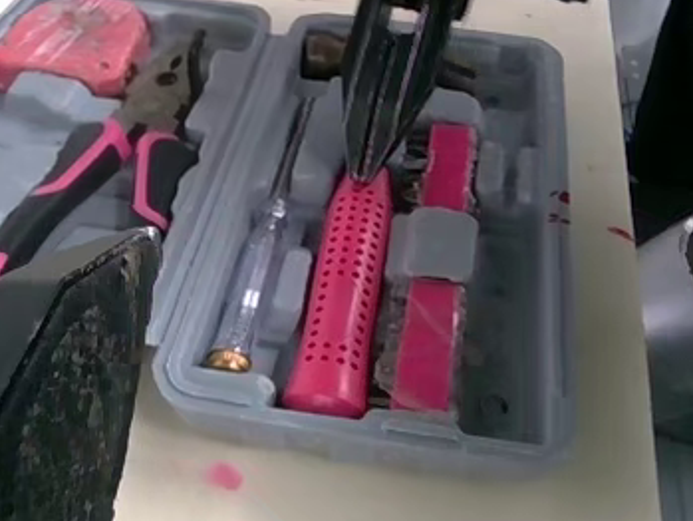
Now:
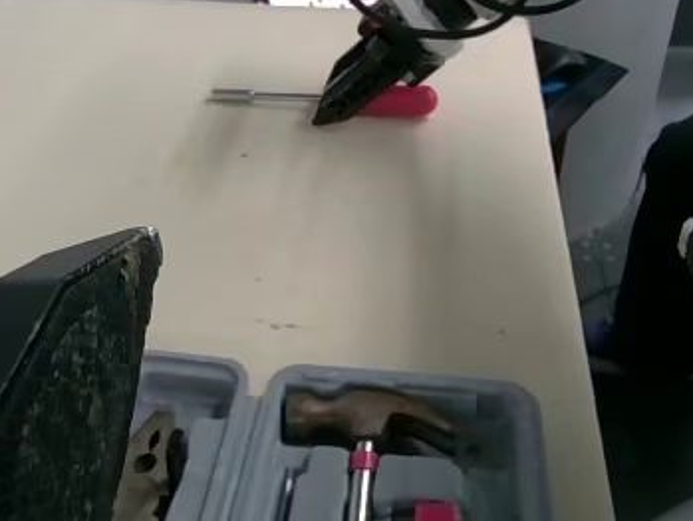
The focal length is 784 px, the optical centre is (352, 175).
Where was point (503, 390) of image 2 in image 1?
[527, 44]
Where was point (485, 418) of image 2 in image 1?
[507, 73]
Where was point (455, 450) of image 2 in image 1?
[474, 92]
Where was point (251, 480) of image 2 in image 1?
[270, 96]
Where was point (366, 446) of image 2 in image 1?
hidden
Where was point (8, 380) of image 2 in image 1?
on the gripper
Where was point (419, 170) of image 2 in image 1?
out of view
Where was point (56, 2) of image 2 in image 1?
out of view
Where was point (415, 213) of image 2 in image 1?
out of view
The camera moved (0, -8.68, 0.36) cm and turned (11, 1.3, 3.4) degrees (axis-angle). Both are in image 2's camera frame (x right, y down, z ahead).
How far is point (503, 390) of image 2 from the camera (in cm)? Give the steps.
Same point in image 1: (527, 44)
Lens distortion: small
Corrected for the turn = (527, 44) rotated by (-11, -1.3, -3.4) degrees = (503, 186)
Parallax in y = 186 − 390 = -204 px
Pixels from centre = 186 − 175 = 11 px
Depth = (focal length × move down − pixels from centre × move ahead) ÷ parallax = (784 × (-8.68) − 11 × 0.36) ÷ (-204) = (-6805.12 − 3.96) ÷ (-204) = -6809.08 ÷ (-204) = 33.4 cm
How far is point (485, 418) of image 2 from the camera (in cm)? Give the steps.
Same point in image 1: (507, 73)
Lens distortion: small
Corrected for the turn = (507, 73) rotated by (-11, -1.3, -3.4) degrees = (486, 216)
Parallax in y = 216 − 418 = -202 px
Pixels from centre = 216 − 175 = 41 px
Depth = (focal length × move down − pixels from centre × move ahead) ÷ parallax = (784 × (-8.68) − 41 × 0.36) ÷ (-202) = (-6805.12 − 14.76) ÷ (-202) = -6819.88 ÷ (-202) = 33.8 cm
